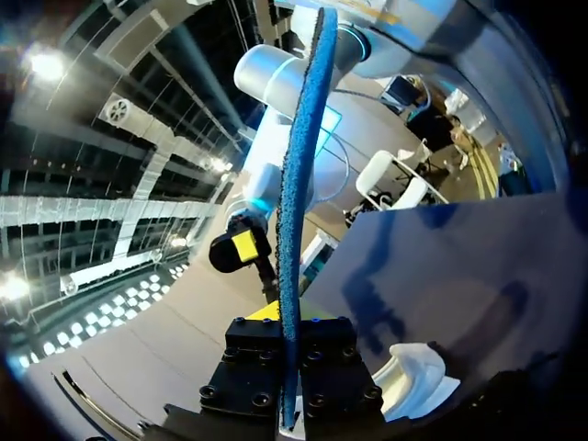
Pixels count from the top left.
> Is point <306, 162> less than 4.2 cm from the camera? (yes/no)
No
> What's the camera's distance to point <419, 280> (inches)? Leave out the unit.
13.1
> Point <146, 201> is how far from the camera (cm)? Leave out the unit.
490.6
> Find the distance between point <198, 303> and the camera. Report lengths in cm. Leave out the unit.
228.0
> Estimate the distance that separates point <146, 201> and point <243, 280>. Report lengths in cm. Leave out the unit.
483.5
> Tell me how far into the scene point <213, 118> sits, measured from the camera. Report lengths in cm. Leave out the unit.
543.4
